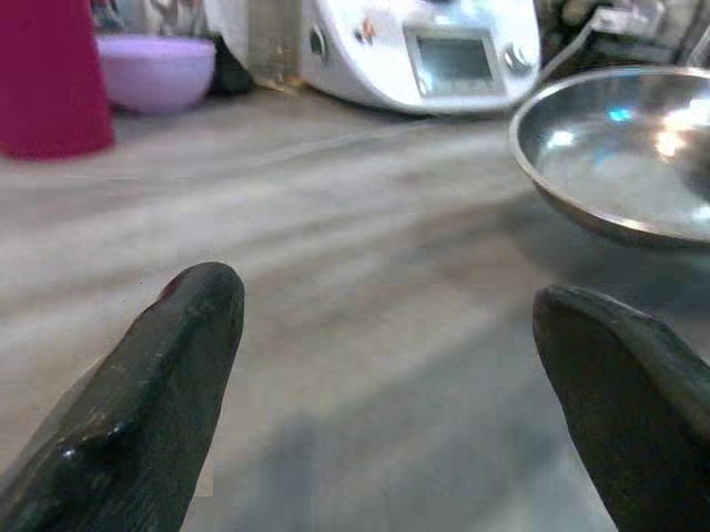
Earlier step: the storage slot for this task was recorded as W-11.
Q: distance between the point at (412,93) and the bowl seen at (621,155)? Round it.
The distance is about 10 in.

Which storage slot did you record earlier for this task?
The storage slot I recorded was W-11.

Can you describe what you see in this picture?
Two dark gripper fingers reach over a streaky grey-brown surface, with a metal bowl on the right, a white device with a small screen and knobs at the back, and a pinkish-red object and a light purple bowl on the left.

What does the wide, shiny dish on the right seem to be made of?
Shiny metal

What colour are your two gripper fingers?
Black

